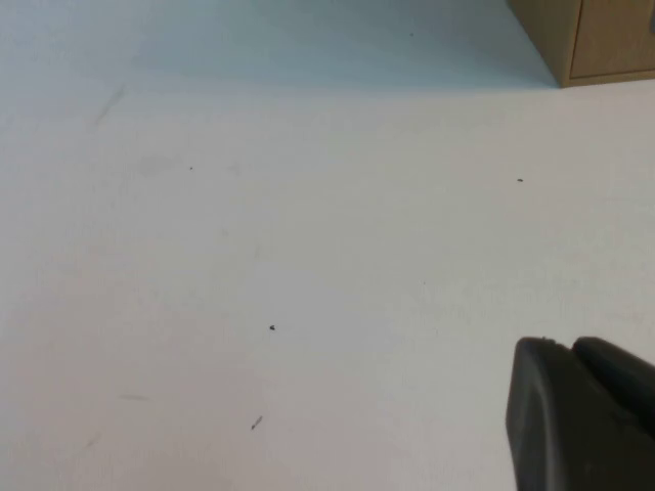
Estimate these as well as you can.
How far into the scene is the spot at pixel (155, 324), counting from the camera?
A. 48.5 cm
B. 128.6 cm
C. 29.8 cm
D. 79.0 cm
C

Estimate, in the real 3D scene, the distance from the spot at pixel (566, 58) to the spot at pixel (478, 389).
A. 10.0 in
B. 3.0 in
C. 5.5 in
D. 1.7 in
A

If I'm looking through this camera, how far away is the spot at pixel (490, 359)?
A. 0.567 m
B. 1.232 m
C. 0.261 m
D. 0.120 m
C

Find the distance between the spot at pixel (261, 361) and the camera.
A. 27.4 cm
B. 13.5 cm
A

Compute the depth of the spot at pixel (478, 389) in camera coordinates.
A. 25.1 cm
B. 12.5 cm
A

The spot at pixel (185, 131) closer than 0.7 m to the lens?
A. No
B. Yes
B

